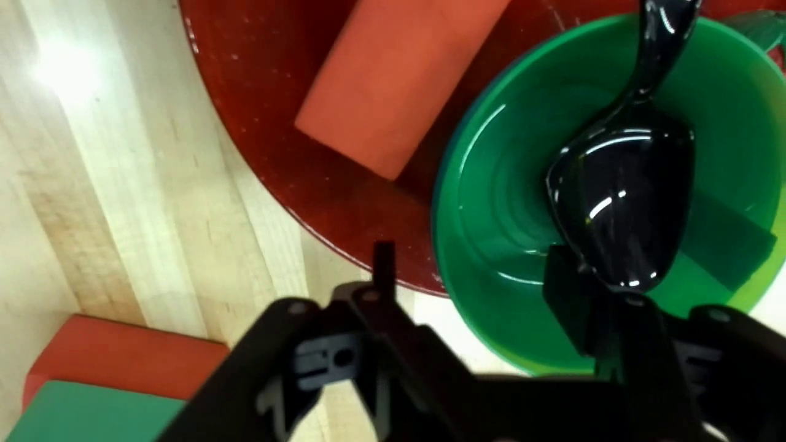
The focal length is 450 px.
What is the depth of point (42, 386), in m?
0.170
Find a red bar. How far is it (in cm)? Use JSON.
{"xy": [393, 92], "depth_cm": 13.5}
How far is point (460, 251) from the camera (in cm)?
16.4
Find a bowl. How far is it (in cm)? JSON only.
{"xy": [500, 202], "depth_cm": 17.5}
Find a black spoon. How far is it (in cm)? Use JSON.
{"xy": [620, 202], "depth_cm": 15.7}
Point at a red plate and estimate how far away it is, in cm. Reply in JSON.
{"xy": [264, 92], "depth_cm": 15.0}
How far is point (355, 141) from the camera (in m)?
0.139
